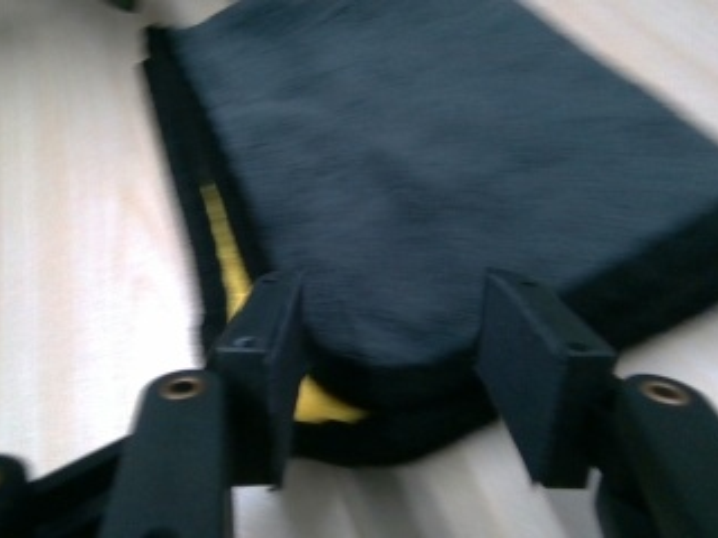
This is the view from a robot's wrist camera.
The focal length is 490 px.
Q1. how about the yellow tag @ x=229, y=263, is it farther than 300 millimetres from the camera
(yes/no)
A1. No.

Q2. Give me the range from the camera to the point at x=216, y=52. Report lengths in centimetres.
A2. 20.9 centimetres.

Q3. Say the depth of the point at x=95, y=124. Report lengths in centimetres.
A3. 20.3 centimetres.

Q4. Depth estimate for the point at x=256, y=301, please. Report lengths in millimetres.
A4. 84 millimetres.

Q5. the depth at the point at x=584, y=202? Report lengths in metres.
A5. 0.145 metres.

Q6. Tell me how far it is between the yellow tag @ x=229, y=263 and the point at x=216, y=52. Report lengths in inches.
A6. 4.6 inches.

